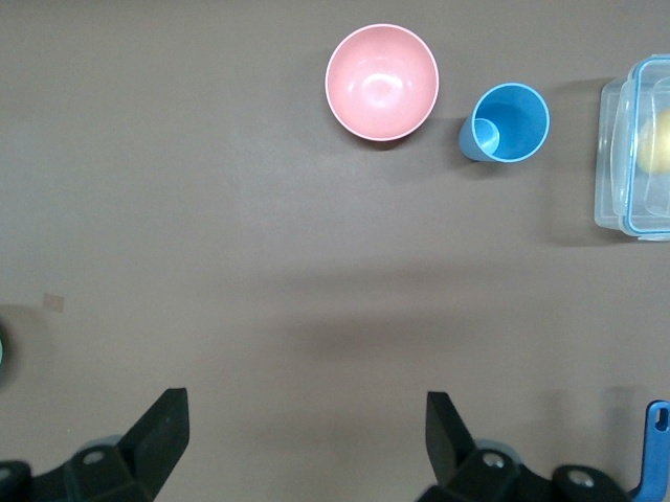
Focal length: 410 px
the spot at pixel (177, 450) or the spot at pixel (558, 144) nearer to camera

spot at pixel (177, 450)

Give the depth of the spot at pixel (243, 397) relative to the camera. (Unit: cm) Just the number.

58.4

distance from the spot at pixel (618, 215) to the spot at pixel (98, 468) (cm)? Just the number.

58.6

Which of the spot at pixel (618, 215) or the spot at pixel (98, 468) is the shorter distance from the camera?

spot at pixel (98, 468)

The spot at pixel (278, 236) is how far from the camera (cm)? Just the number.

55.8

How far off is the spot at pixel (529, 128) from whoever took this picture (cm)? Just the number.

46.5

